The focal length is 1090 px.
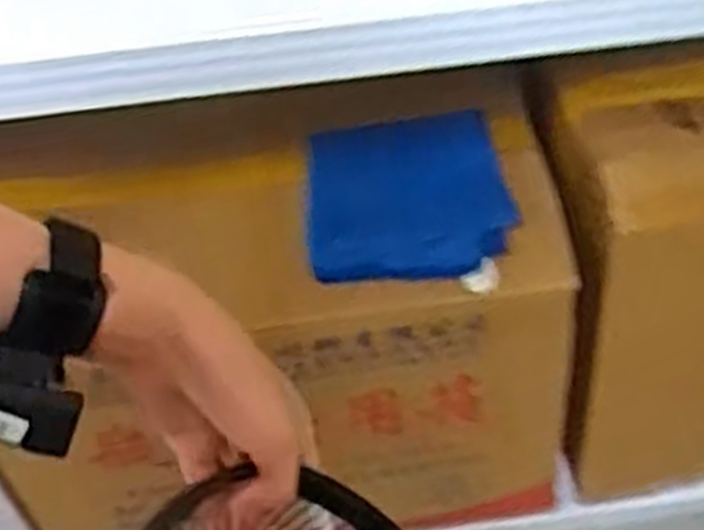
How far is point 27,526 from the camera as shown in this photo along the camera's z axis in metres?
1.243

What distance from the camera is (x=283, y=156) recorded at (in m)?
1.107

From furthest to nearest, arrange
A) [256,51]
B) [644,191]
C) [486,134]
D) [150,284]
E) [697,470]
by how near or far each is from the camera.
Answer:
[697,470] > [486,134] > [644,191] > [256,51] > [150,284]

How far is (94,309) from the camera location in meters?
0.477

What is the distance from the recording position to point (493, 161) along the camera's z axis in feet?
3.464

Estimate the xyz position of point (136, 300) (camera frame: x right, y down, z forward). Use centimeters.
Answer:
(-9.2, 1.5, 47.7)

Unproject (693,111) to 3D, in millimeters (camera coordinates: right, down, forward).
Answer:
(317, -142, 992)

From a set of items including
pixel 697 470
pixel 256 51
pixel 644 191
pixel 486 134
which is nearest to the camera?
pixel 256 51

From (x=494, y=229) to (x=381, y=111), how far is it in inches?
7.03

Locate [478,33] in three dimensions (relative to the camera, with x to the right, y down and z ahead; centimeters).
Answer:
(8.6, -15.8, 73.4)

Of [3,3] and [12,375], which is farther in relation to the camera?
[3,3]

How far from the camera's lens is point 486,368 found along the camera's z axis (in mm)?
1079

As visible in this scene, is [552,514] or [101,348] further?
[552,514]

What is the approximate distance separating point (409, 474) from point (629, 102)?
18.90 inches

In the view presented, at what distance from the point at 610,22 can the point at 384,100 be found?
1.252ft

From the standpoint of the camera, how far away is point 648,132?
978 millimetres

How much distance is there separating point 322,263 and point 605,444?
47.8 cm

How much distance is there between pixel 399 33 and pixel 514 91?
1.290ft

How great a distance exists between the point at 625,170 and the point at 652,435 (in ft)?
1.465

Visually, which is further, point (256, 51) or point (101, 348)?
point (256, 51)

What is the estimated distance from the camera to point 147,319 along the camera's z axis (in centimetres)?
47.8

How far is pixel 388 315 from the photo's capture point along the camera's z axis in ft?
3.268

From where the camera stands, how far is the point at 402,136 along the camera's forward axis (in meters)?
1.089
